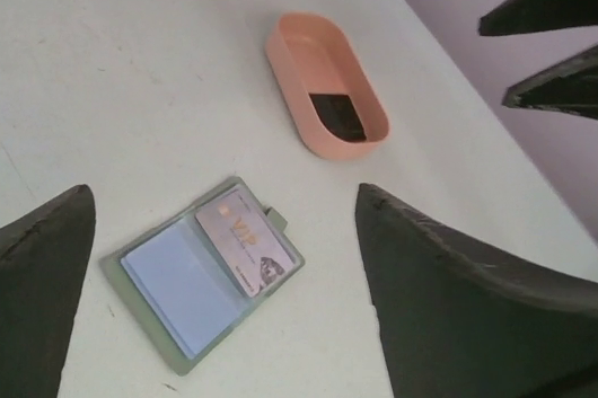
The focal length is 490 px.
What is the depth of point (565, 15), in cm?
30.8
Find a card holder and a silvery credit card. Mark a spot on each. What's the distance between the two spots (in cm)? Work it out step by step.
Card holder: pixel (188, 302), depth ≈ 38.6 cm
Silvery credit card: pixel (231, 218), depth ≈ 43.8 cm
Offset in the image plane ≈ 6.8 cm
Depth offset = 43.8 - 38.6 = 5.2 cm
Distance = sqrt(offset in the image plane^2 + depth offset^2) = sqrt(6.8^2 + 5.2^2) = 8.6 cm
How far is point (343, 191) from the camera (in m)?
0.52
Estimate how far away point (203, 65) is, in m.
0.54
